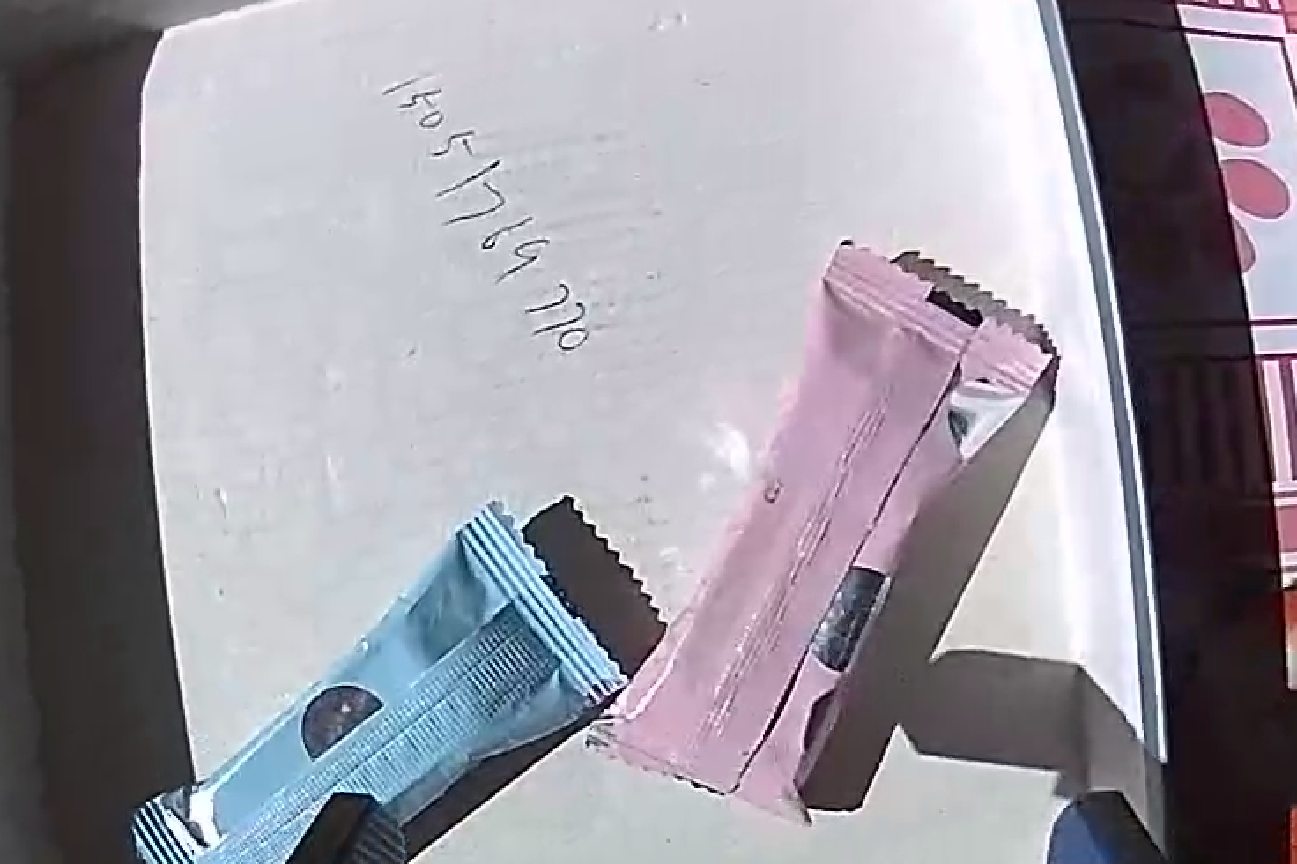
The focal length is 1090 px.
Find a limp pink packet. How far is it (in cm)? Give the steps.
Location: (910, 372)
Edge pixels: (711, 788), (950, 294)
Size in pixels = sqrt((950 - 711)^2 + (788 - 294)^2) = 549 px
Physical size: about 9.1 cm
Depth = focal length * physical size / size in pixels = 1090 * 9.1 / 549 = 18.1 cm
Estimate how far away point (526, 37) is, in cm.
18.7
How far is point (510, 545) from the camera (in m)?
0.178
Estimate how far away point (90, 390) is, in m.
0.188
